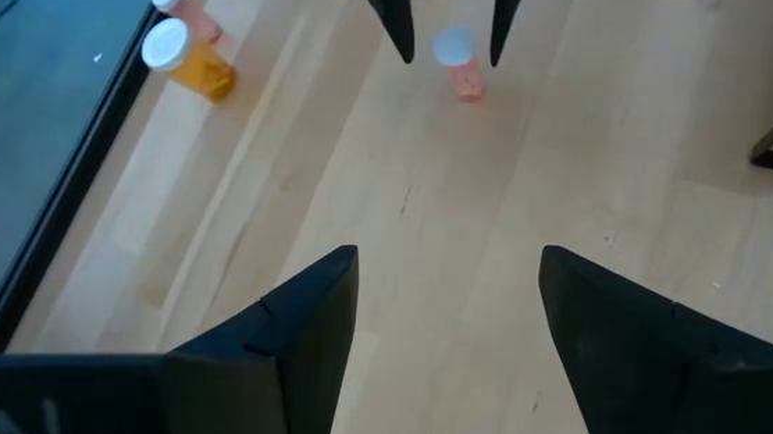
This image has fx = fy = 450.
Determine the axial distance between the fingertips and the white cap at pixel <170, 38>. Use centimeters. 28.4 centimeters
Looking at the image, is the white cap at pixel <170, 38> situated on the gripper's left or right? left
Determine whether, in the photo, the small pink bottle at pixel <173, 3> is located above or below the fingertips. above
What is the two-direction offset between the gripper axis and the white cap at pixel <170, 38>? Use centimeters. left 20.2 centimeters and up 5.1 centimeters
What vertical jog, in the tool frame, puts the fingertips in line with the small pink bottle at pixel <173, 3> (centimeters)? up 7.9 centimeters
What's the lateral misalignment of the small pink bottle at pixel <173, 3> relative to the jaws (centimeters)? left 21.3 centimeters
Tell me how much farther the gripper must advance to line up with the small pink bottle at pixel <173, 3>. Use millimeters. 321 millimeters
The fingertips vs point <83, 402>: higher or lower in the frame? higher
